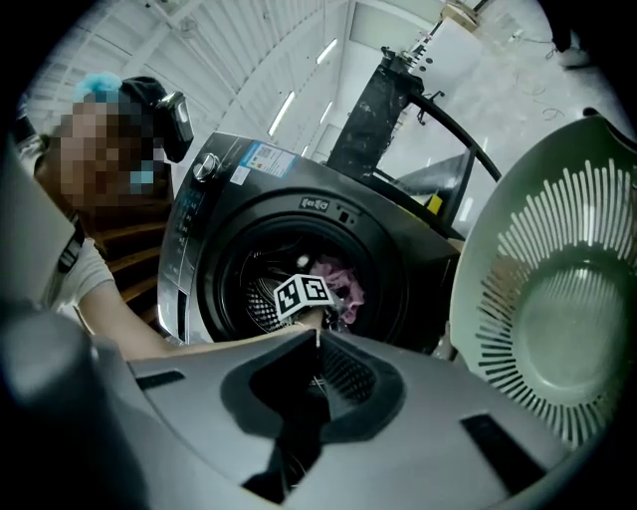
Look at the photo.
greater camera distance (point (x=330, y=181), point (x=340, y=141)):
point (x=340, y=141)
greater camera distance (point (x=314, y=151), the washing machine at (x=215, y=215)):
point (x=314, y=151)
greater camera distance (point (x=247, y=240), point (x=369, y=167)):
point (x=369, y=167)
greater camera distance (point (x=346, y=161), point (x=359, y=304)):
point (x=346, y=161)
